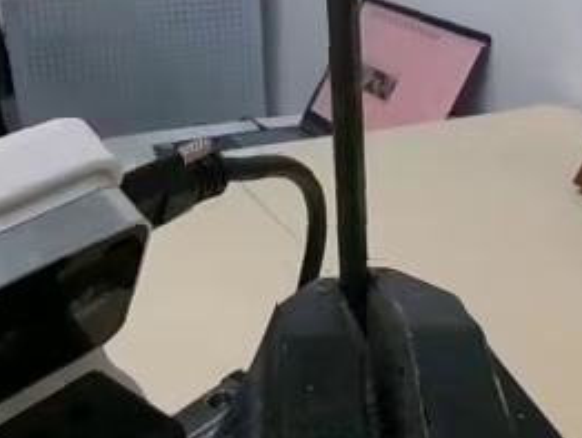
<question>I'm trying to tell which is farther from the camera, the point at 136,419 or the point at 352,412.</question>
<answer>The point at 136,419 is further away.</answer>
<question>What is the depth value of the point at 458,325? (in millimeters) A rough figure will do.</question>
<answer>79 millimetres or so.</answer>
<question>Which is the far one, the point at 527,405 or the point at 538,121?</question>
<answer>The point at 538,121.</answer>
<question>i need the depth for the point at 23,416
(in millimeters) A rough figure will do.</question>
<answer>Somewhere near 174 millimetres.</answer>
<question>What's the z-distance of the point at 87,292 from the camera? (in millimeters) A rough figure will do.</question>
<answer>158 millimetres, roughly.</answer>
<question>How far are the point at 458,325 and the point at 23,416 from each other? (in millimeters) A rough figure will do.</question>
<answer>Around 121 millimetres.</answer>
